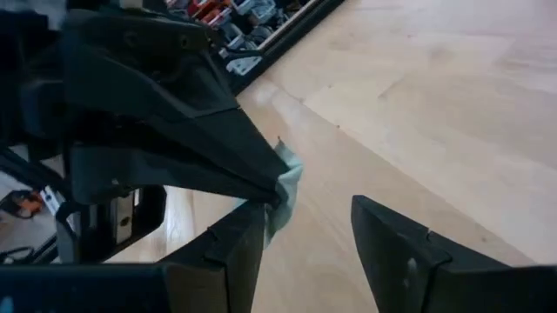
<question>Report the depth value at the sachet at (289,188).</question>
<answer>10.2 centimeters</answer>
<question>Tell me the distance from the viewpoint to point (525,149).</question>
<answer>16.0 centimeters</answer>
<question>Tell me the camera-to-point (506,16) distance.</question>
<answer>23.9 centimeters</answer>
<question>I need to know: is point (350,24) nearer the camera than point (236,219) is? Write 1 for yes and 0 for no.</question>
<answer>0</answer>
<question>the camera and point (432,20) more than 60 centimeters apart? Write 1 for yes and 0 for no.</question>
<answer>0</answer>
